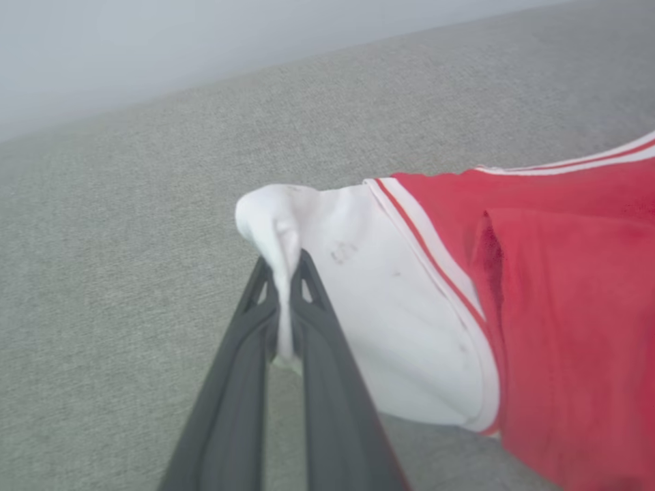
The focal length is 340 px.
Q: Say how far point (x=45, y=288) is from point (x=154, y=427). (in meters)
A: 0.117 metres
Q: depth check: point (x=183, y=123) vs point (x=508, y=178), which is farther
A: Point (x=183, y=123)
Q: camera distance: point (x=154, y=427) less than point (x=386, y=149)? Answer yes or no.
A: Yes
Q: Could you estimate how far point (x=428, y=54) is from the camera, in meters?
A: 0.314 metres
